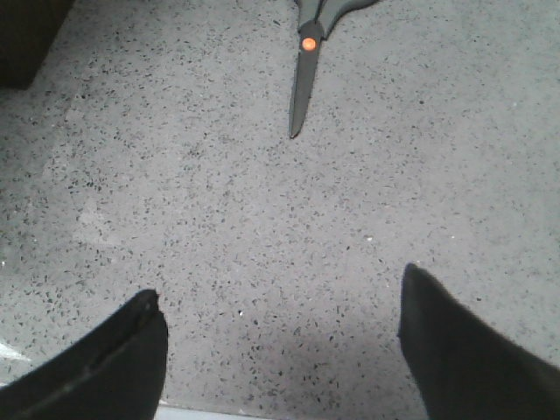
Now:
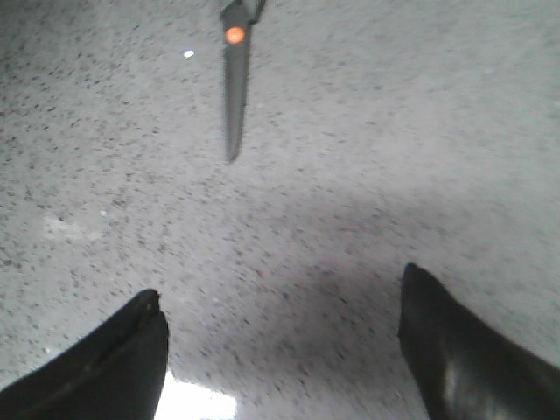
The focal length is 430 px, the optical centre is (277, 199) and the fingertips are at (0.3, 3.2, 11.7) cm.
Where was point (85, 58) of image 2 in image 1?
[182, 43]
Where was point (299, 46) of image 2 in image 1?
[359, 62]
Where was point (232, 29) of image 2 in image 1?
[307, 39]
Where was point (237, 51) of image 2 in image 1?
[308, 56]
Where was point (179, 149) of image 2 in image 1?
[251, 121]
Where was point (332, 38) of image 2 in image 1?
[387, 60]
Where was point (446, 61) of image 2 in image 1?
[480, 92]
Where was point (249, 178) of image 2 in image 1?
[307, 152]
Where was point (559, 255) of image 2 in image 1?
out of view
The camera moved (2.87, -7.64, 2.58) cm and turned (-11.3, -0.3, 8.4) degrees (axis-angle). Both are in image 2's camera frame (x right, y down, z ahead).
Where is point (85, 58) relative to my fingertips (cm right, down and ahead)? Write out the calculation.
In image 1: (182, 43)
Lens distortion: small
Corrected for the turn = (182, 43) rotated by (11.3, 0.3, -8.4) degrees = (145, -43)
Disparity in y = -43 - 58 = -101 px
Pixels from centre = -43 - 199 = -242 px
Depth = (focal length × move down - pixels from centre × move ahead) / disparity = (430 × (-7.64) - (-242) × 2.58) / (-101) = (-3285.2 - (-624.36)) / (-101) = -2660.84 / (-101) = 26.3 cm
Right of the camera = (x - centre x) × depth / focal length = (85 - 277) × 26.3 / 430 = -11.7 cm
Down from the camera = (y - centre y) × depth / focal length = (58 - 199) × 26.3 / 430 = -8.6 cm
Offset = (right, down, depth) - fingertips = (-11.7, -8.6, 26.3) - (0.3, 3.2, 11.7) = (-12.0, -11.8, 14.6) cm
Would the fingertips close on that exact spot? no
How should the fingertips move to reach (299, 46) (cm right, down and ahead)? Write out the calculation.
In image 1: (359, 62)
Lens distortion: small
Corrected for the turn = (359, 62) rotated by (11.3, 0.3, -8.4) degrees = (340, -51)
Disparity in y = -51 - 46 = -97 px
Pixels from centre = -51 - 199 = -250 px
Depth = (focal length × move down - pixels from centre × move ahead) / disparity = (430 × (-7.64) - (-250) × 2.58) / (-97) = (-3285.2 - (-645)) / (-97) = -2640.2 / (-97) = 27.2 cm
Right of the camera = (x - centre x) × depth / focal length = (299 - 277) × 27.2 / 430 = 1.4 cm
Down from the camera = (y - centre y) × depth / focal length = (46 - 199) × 27.2 / 430 = -9.7 cm
Offset = (right, down, depth) - fingertips = (1.4, -9.7, 27.2) - (0.3, 3.2, 11.7) = (1.1, -12.9, 15.5) cm
Would the fingertips close on that exact spot? no
